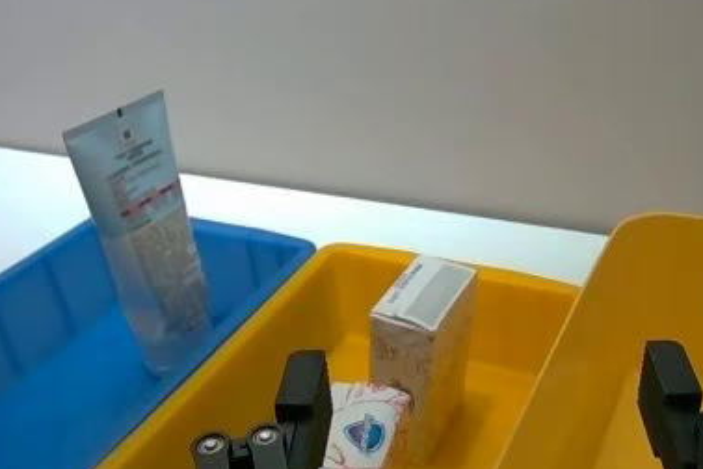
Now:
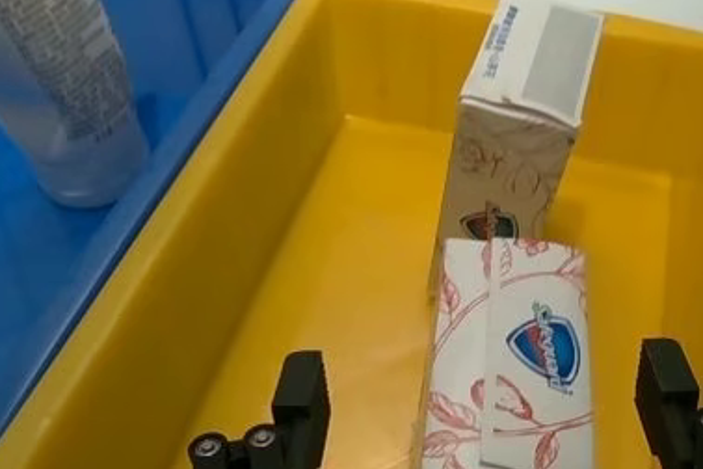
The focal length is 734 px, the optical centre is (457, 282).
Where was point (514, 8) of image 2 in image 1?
[420, 265]
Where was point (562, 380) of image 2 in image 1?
[368, 450]
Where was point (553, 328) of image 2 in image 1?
[372, 426]
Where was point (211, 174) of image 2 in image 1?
[234, 351]
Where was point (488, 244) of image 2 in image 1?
[354, 385]
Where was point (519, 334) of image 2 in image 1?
[351, 426]
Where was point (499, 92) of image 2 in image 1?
[393, 310]
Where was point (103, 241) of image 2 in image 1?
[165, 382]
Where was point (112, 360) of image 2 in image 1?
[154, 445]
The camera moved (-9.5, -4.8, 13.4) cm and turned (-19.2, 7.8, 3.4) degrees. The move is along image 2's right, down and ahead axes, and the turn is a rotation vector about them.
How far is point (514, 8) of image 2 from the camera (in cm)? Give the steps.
Same point in image 1: (420, 265)
Lens distortion: small
Without the rotation = (420, 265) rotated by (19.2, -7.8, -3.4) degrees = (303, 10)
Disparity in x = 303 - 514 = -211 px
Pixels from centre = 303 - 457 = -154 px
Depth = (focal length * move right - pixels from centre * move ahead) / disparity = (734 * (-9.5) - (-154) * 13.4) / (-211) = (-6973 - (-2063.6)) / (-211) = -4909.4 / (-211) = 23.3 cm
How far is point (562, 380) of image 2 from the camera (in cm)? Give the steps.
Same point in image 1: (368, 450)
Lens distortion: small
Without the rotation = (368, 450) rotated by (19.2, -7.8, -3.4) degrees = (269, 210)
Disparity in x = 269 - 562 = -293 px
Pixels from centre = 269 - 457 = -188 px
Depth = (focal length * move right - pixels from centre * move ahead) / disparity = (734 * (-9.5) - (-188) * 13.4) / (-293) = (-6973 - (-2519.2)) / (-293) = -4453.8 / (-293) = 15.2 cm
